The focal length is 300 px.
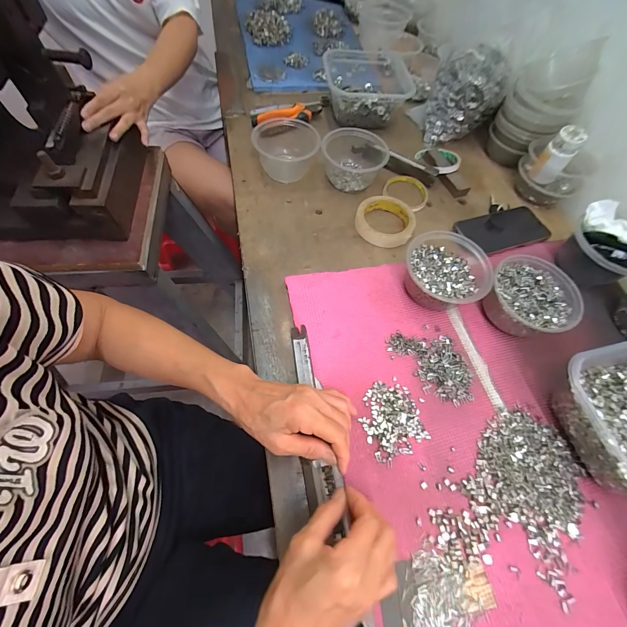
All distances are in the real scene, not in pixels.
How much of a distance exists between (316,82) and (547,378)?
29.35 inches

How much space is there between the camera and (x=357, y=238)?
50.1 cm

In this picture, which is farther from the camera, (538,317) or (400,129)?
(400,129)

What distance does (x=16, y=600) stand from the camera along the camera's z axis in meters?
0.20

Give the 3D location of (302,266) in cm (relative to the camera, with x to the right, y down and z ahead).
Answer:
(-1.7, -7.3, 46.6)

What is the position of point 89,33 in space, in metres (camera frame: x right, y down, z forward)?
(-0.461, -0.577, 0.617)

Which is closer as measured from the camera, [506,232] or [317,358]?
[317,358]

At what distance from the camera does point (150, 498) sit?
1.232 feet

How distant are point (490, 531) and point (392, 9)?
48.13 inches

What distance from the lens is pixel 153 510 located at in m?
0.37

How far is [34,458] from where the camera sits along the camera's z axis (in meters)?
0.22

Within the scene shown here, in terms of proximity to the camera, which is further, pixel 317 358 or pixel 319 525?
pixel 317 358

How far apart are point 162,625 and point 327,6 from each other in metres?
1.46

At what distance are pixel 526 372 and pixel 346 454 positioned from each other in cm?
28.1

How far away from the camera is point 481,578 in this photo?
294 millimetres

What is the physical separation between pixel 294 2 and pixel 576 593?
1.37 metres

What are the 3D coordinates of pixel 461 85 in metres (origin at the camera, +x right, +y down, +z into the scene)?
(0.282, -0.434, 0.570)

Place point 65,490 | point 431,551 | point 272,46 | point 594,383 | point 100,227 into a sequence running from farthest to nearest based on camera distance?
point 272,46 > point 100,227 > point 594,383 > point 431,551 > point 65,490

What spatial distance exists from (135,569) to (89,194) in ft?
1.62

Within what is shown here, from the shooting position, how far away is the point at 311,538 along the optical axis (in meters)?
0.25

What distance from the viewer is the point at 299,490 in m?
0.33

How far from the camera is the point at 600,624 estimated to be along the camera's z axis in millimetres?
284

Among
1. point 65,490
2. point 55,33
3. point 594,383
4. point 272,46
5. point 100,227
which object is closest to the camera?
point 65,490
